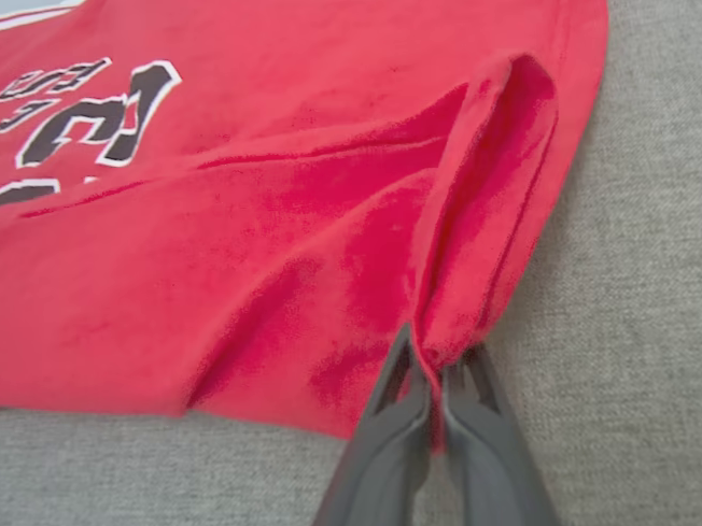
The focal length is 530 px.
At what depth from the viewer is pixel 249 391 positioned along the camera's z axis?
12.8 cm

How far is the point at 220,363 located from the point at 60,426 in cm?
5.4

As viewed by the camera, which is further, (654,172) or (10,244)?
(10,244)

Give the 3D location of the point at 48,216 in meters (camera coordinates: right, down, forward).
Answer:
(-0.093, -0.014, 0.186)

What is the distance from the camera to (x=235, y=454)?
0.13 m

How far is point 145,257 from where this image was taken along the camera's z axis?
155mm

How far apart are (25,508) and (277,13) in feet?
0.65

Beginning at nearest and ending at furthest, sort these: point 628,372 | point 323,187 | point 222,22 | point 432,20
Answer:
point 628,372, point 323,187, point 432,20, point 222,22

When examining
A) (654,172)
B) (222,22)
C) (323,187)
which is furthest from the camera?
(222,22)

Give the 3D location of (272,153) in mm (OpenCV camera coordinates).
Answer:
(-20, -29, 153)

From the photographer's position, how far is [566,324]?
0.11m

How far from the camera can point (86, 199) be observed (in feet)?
0.60

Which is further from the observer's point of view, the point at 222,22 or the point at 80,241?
the point at 222,22

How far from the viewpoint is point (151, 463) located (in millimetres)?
134

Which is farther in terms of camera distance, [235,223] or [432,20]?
[432,20]

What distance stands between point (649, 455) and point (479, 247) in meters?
0.05

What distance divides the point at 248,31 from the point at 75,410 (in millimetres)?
158

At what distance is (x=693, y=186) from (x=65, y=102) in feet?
0.82

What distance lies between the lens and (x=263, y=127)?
0.18 metres

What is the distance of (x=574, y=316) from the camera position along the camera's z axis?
0.358 ft

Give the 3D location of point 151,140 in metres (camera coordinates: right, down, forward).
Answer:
(-0.065, -0.040, 0.198)

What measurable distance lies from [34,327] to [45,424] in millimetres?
26

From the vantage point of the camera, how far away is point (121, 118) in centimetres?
22.0
